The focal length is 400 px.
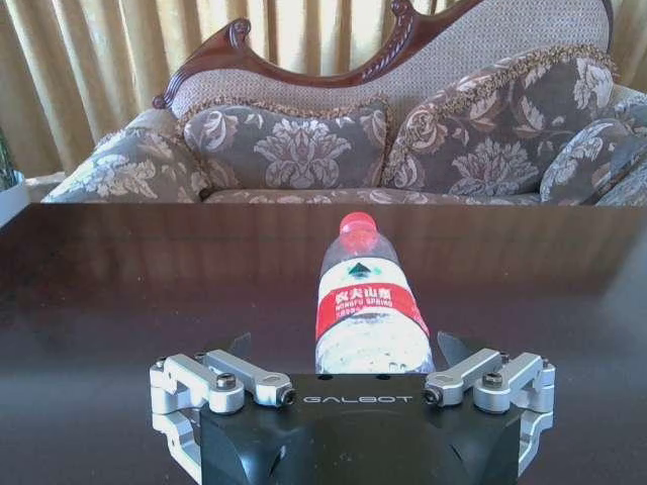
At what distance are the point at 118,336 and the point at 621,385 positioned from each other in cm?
35.1

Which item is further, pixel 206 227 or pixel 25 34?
pixel 25 34

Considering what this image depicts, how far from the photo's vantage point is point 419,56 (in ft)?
4.785

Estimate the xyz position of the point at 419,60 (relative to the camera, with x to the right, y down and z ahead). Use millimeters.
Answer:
(347, -692, 1459)

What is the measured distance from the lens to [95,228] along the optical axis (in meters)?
0.410

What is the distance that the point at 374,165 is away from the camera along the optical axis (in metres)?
1.387

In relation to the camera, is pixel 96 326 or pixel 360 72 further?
pixel 360 72

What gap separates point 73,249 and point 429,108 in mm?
1206

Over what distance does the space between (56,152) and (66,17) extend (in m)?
0.682

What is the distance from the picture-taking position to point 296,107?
141.3cm

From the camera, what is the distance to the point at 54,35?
1821mm

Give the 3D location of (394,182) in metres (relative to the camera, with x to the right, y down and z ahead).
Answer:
(0.244, -0.229, 1.391)

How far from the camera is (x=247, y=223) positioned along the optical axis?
0.425 metres

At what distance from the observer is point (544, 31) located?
137.2 cm

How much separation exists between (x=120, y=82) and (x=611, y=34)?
2132 mm

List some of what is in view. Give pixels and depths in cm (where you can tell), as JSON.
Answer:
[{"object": "clear plastic bottle", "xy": [369, 312]}, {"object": "sofa", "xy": [304, 152], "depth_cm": 133.1}, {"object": "table", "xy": [122, 293], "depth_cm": 32.7}]

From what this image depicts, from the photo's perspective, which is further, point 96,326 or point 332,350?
point 96,326

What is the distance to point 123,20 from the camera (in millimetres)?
1828
